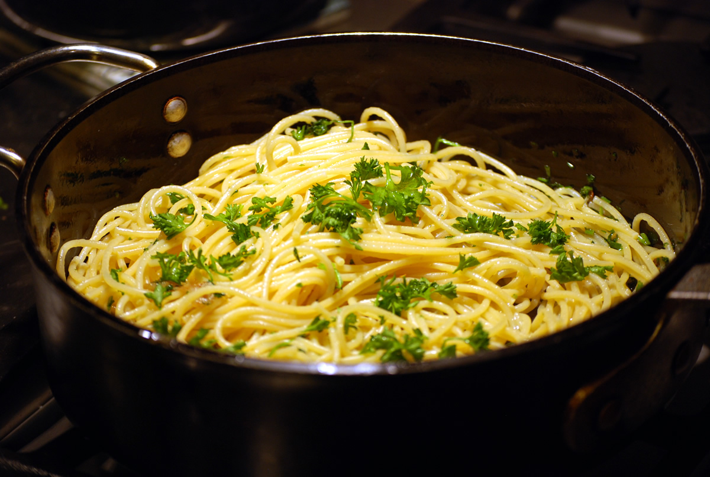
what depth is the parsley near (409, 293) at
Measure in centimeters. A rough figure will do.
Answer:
34cm
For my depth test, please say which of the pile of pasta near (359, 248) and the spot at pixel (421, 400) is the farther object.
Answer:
the pile of pasta near (359, 248)
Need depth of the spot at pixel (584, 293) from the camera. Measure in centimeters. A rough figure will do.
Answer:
36cm
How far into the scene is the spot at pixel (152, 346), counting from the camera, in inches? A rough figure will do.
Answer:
11in
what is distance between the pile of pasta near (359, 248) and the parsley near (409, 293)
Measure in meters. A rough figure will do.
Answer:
0.03m
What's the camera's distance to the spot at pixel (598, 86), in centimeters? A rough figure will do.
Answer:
38cm
